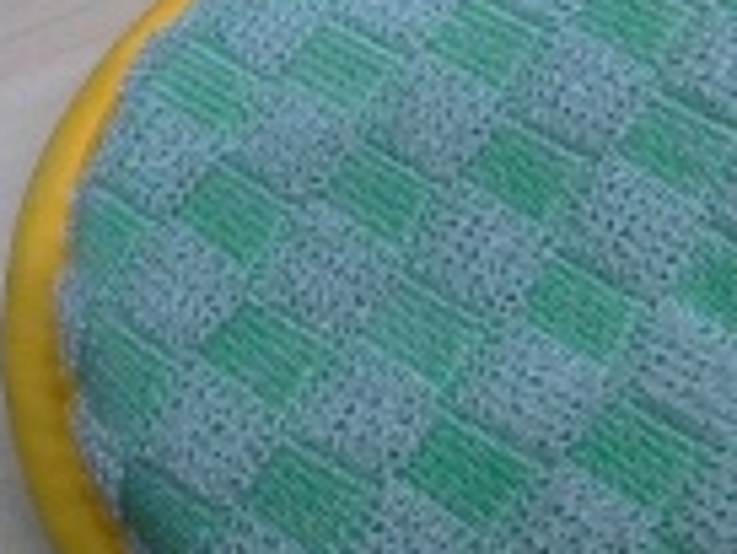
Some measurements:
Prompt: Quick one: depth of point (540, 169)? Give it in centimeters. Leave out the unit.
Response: 13.4

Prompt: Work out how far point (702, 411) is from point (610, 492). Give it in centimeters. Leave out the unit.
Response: 1.3

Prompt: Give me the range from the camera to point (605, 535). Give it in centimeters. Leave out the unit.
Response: 12.1

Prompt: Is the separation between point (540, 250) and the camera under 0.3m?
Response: yes

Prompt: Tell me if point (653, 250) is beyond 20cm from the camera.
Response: no

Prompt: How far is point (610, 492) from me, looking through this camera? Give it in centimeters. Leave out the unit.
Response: 12.3

